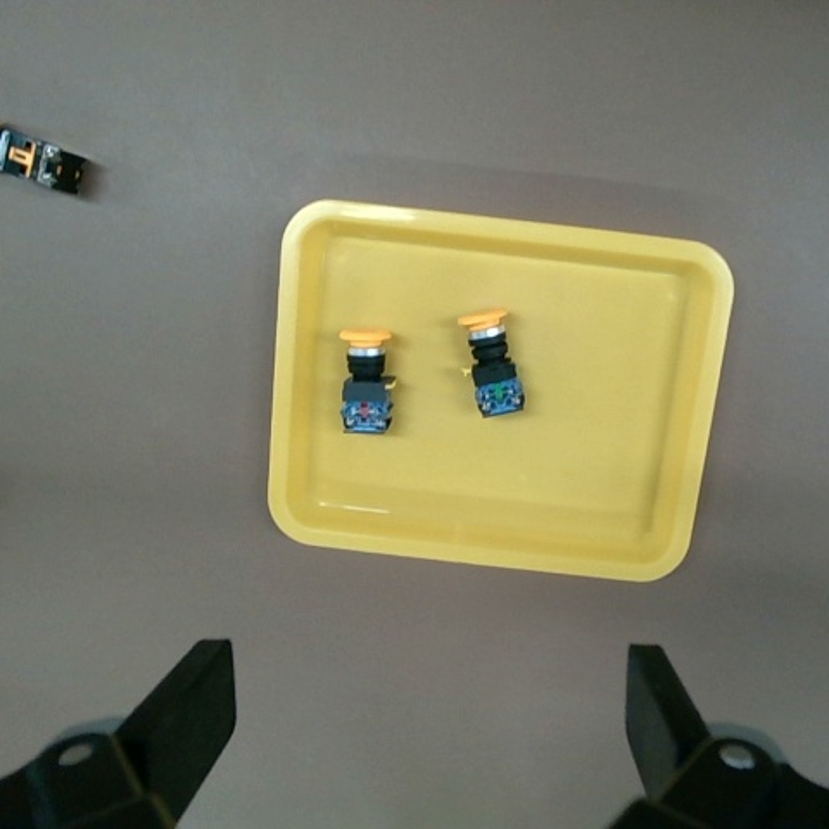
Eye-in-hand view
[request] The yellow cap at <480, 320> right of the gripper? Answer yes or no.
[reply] Yes.
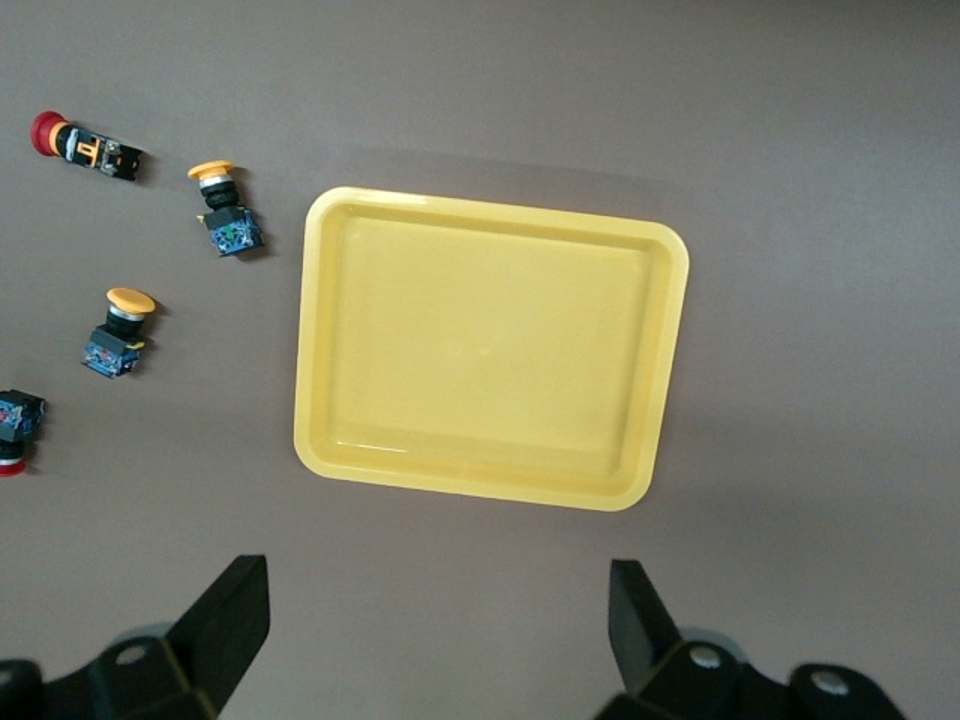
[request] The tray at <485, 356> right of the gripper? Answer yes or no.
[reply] Yes.
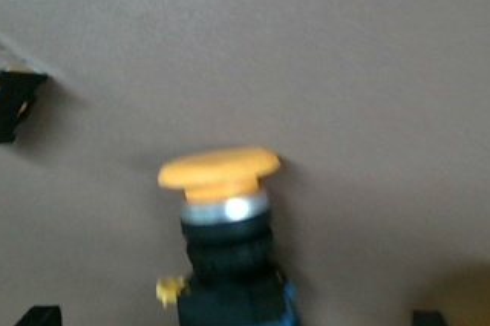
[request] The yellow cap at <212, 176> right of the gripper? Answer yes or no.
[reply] No.
